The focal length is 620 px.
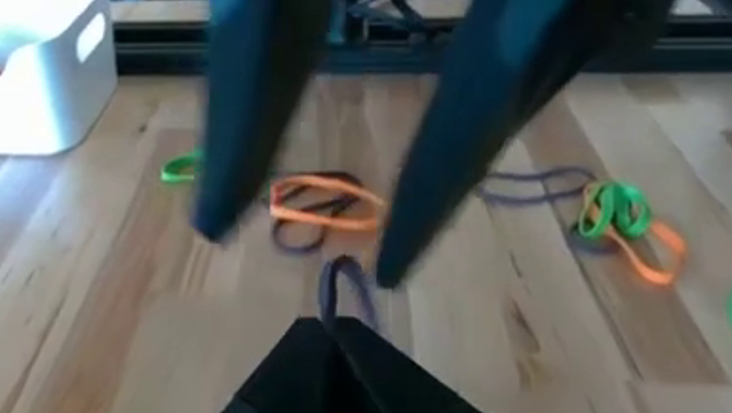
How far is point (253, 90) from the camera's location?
0.10 metres

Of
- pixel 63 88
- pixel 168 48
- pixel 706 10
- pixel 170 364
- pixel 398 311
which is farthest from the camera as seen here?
pixel 706 10

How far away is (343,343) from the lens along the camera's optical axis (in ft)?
0.30

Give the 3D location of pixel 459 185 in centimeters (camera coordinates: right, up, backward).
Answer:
(1.4, 0.3, -10.0)

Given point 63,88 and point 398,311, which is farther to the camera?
point 63,88

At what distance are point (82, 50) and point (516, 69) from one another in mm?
385

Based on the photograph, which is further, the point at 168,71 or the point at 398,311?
the point at 168,71

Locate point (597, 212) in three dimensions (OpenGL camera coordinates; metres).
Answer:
(0.126, -0.004, -0.362)

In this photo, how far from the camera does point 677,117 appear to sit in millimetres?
470

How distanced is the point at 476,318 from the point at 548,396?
49 mm

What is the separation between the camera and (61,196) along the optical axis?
1.203 feet

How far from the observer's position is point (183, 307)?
11.73 inches

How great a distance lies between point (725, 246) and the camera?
0.36 meters

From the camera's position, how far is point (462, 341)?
291 millimetres

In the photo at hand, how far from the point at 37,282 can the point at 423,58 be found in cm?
34.1

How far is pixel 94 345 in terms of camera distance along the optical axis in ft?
0.90

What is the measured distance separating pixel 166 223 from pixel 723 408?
0.930 feet

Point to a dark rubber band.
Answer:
(339,290)
